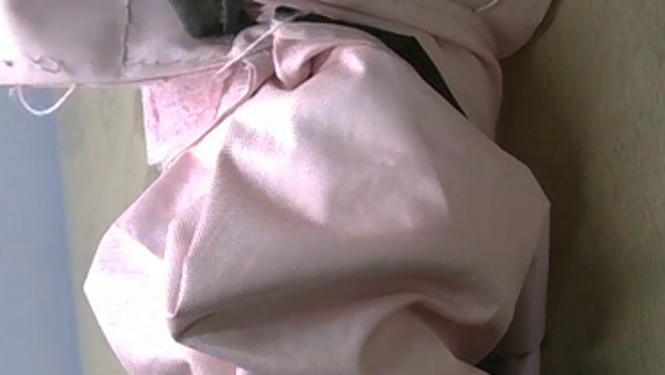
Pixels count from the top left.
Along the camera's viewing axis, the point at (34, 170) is 0.68 meters out.
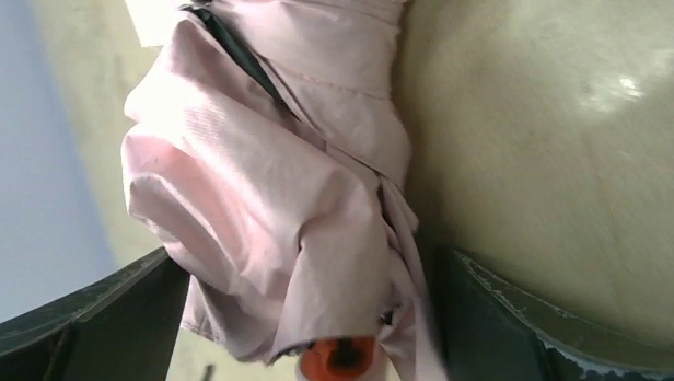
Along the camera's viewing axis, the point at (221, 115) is 0.11 meters out.
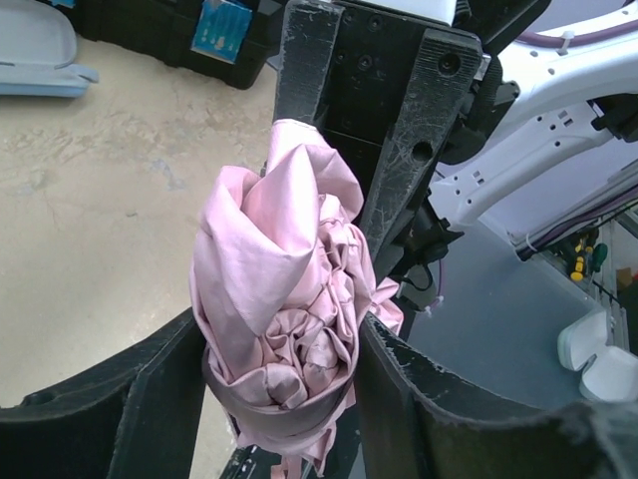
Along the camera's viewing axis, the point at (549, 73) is 0.33 meters out.
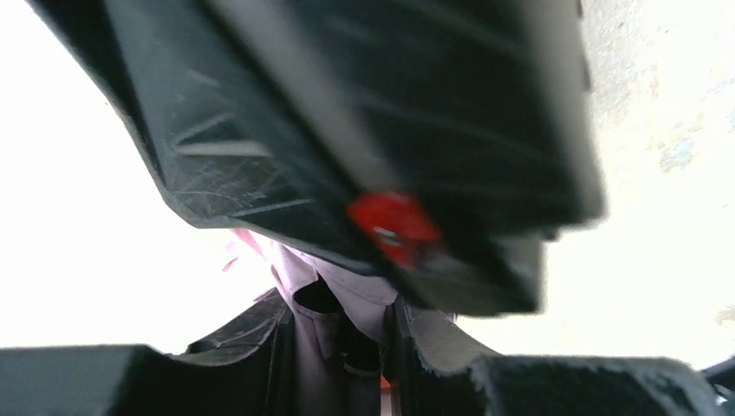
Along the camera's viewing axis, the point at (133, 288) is 0.16 meters out.
